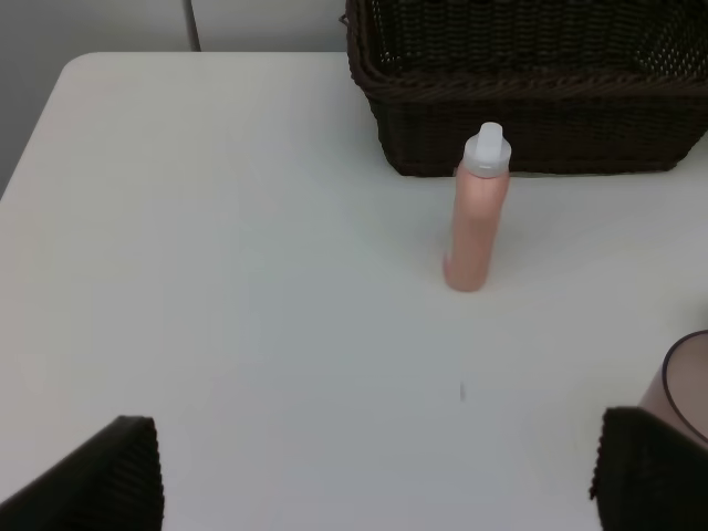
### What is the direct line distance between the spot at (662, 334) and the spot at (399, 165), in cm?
22.8 centimetres

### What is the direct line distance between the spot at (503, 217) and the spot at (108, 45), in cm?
44.5 centimetres

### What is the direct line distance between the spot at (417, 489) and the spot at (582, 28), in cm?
44.1 centimetres

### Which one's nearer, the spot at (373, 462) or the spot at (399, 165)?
The spot at (373, 462)

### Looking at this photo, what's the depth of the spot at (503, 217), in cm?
51.5 centimetres

